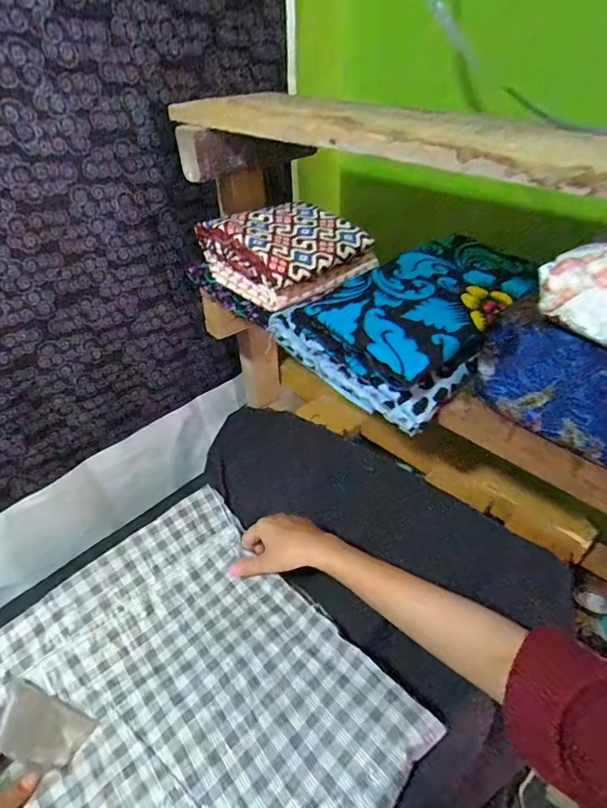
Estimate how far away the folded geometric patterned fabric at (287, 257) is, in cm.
57.6
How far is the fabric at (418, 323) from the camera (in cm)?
50.6
